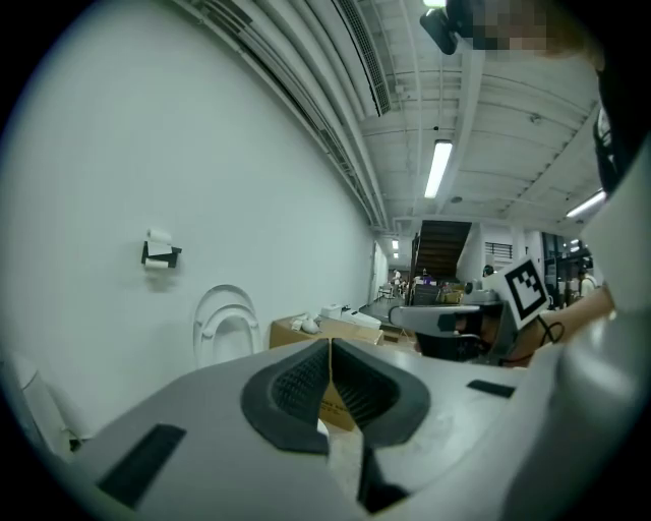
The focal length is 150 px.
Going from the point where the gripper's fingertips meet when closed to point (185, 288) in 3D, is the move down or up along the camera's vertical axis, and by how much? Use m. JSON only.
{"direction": "down", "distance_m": 0.089}

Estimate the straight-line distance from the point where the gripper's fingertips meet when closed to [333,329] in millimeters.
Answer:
1246

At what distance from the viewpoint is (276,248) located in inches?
46.59

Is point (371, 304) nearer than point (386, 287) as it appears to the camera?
Yes

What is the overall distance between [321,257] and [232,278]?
111.1cm

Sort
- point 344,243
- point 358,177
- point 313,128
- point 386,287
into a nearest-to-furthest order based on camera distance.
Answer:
point 313,128
point 358,177
point 344,243
point 386,287

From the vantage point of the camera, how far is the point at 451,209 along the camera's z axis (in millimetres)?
2677

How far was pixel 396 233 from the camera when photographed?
14.013 feet

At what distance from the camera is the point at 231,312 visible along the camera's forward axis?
618 mm

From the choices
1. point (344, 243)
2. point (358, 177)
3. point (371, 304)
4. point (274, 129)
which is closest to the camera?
point (274, 129)

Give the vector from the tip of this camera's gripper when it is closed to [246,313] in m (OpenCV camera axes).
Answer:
(-0.416, 0.213, 0.585)

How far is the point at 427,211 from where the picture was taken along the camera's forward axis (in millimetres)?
2995

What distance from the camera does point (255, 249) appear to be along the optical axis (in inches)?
39.68

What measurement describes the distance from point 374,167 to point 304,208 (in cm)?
159.7

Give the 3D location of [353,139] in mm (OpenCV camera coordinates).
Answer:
(307, -1462, 1552)

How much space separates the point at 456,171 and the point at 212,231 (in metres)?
2.794

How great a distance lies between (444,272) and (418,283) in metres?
1.671

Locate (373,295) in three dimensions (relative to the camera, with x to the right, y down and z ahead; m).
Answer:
(1.518, 1.151, 4.889)

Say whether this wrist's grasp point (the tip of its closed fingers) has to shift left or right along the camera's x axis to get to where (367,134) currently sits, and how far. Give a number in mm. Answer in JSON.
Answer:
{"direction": "right", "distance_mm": 505}

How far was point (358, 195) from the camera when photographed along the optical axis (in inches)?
98.84

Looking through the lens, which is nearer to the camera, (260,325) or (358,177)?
(260,325)

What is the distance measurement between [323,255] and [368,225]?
93.90 inches

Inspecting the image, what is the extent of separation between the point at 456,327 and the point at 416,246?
15.929 ft

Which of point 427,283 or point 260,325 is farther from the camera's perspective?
point 427,283

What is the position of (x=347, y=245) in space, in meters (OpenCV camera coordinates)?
(0.330, -0.258, 2.574)

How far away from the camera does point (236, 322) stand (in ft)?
2.283

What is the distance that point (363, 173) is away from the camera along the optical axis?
1999 millimetres
